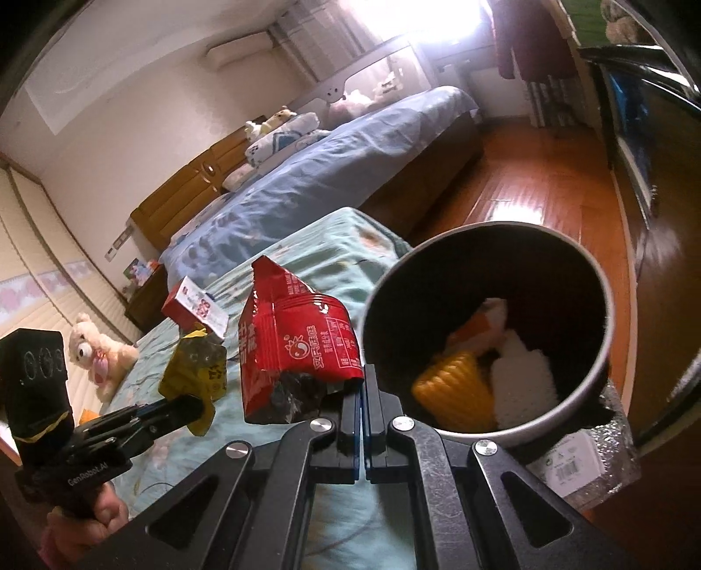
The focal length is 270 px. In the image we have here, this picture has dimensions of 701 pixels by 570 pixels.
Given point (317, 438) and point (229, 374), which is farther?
point (229, 374)

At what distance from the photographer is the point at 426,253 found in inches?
10.46

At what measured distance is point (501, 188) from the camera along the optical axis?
3.690 feet

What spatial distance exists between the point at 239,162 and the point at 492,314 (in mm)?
2857

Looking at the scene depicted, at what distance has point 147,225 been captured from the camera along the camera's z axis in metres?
1.866

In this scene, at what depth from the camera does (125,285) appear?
1.785 meters

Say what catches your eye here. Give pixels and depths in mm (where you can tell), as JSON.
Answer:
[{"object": "red snack wrapper", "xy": [293, 351], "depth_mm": 106}, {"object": "yellow wrapper", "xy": [197, 373], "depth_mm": 156}, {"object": "teddy bear", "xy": [100, 351]}, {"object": "round trash bin", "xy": [482, 246], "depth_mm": 248}]

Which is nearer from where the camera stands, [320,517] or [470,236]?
[320,517]

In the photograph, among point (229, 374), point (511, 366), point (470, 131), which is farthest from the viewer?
point (470, 131)

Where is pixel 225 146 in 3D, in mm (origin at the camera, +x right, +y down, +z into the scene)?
(-1333, -1586, 2199)

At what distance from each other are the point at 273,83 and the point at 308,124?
164.8cm

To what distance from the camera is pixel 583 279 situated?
0.523ft

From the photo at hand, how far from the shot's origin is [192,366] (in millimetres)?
154

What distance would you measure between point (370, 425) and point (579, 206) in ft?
4.104

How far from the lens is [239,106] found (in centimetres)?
219.5

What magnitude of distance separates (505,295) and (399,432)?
9.29 inches

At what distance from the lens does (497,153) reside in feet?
4.593

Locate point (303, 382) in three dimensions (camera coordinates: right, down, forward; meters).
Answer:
(-0.021, 0.032, 0.102)
